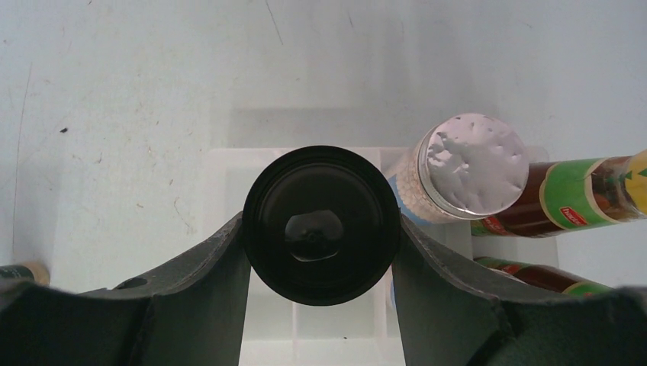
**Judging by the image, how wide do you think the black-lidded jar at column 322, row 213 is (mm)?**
60 mm

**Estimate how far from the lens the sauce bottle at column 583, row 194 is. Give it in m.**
0.169 m

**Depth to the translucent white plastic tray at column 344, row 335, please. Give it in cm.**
30.5 cm

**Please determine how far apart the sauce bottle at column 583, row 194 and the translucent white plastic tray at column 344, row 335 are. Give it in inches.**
8.9 in

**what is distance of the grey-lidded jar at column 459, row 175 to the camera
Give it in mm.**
173 mm

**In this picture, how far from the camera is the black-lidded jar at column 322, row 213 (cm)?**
12.4 cm

